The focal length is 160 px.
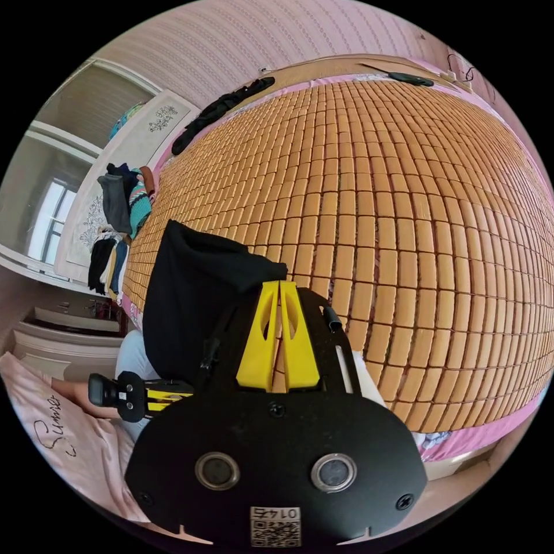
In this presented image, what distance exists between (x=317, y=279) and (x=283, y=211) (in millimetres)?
126

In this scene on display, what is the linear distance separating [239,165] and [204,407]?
468 millimetres

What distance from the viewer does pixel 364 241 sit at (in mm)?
183

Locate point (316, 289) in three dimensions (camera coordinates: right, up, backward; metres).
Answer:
(0.049, -0.015, -0.199)

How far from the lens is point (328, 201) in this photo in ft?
0.710

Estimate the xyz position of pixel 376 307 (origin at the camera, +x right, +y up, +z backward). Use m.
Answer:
(0.112, -0.033, -0.161)

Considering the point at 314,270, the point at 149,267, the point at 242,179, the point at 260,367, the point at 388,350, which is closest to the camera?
the point at 260,367

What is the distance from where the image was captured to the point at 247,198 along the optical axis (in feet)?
1.014

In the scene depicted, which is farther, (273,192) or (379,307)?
(273,192)

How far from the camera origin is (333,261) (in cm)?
19.7

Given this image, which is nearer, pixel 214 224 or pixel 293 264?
pixel 293 264

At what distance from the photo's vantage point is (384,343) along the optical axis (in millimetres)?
147

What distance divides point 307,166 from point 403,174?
164 mm

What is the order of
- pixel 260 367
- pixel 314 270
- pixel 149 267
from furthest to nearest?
pixel 149 267 → pixel 314 270 → pixel 260 367

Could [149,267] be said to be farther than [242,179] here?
Yes

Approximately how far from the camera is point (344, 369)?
60mm

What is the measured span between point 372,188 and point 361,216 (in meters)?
0.051

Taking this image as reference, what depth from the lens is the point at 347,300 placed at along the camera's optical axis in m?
0.179

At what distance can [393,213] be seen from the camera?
16.9 cm

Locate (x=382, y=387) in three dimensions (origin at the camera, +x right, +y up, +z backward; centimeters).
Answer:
(12.0, -12.4, -13.4)

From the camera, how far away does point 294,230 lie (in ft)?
0.761

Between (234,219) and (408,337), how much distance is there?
338 mm

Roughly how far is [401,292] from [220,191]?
43.1 cm
